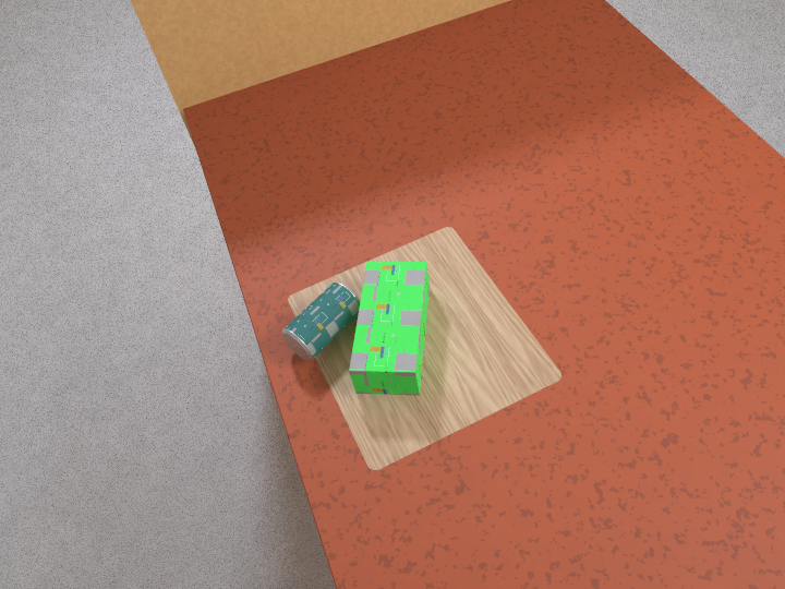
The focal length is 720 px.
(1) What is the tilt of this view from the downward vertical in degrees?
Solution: 38 deg
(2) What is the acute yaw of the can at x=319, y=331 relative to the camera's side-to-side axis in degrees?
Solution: 49 deg
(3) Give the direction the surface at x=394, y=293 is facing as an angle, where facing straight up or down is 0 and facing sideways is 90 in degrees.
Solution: 0 deg
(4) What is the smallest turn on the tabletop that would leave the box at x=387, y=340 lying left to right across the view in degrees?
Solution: 84 deg
